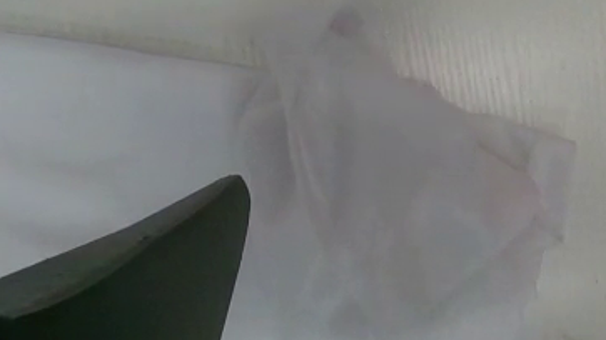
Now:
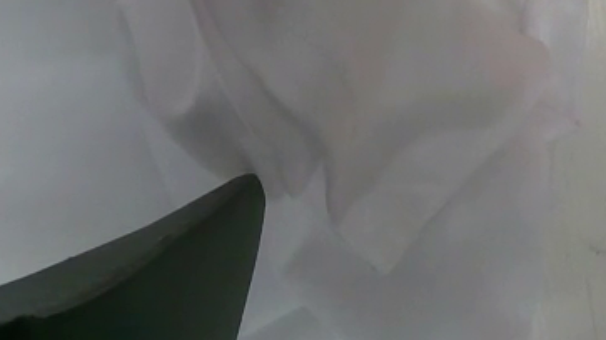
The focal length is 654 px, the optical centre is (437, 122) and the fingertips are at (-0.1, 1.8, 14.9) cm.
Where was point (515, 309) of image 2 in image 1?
out of view
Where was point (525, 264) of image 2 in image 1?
out of view
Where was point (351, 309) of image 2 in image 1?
out of view
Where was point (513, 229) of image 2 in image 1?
[503, 317]
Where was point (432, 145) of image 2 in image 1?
[448, 247]
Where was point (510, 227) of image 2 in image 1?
[501, 315]
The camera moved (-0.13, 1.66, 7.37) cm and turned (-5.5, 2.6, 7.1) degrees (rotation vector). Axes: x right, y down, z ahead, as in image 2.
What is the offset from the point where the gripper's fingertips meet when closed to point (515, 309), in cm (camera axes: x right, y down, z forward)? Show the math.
Same point in image 1: out of view, so can't triangulate
Estimated depth: about 22.2 cm
Right of the camera = (x - centre x) * depth / focal length = (515 - 437) * 22.2 / 654 = 2.6 cm
Down from the camera = (y - centre y) * depth / focal length = (309 - 122) * 22.2 / 654 = 6.3 cm
From the fingertips = (right, down, depth) - fingertips = (2.6, 6.3, 22.2) - (-0.1, 1.8, 14.9) = (2.7, 4.5, 7.3) cm
Between the fingers? no
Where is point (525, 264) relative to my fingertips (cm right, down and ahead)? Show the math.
Same point in image 1: out of view, so can't triangulate
Estimated depth: about 22.1 cm
Right of the camera = (x - centre x) * depth / focal length = (525 - 437) * 22.1 / 654 = 3.0 cm
Down from the camera = (y - centre y) * depth / focal length = (264 - 122) * 22.1 / 654 = 4.8 cm
From the fingertips = (right, down, depth) - fingertips = (3.0, 4.8, 22.1) - (-0.1, 1.8, 14.9) = (3.1, 3.0, 7.2) cm
Between the fingers? no
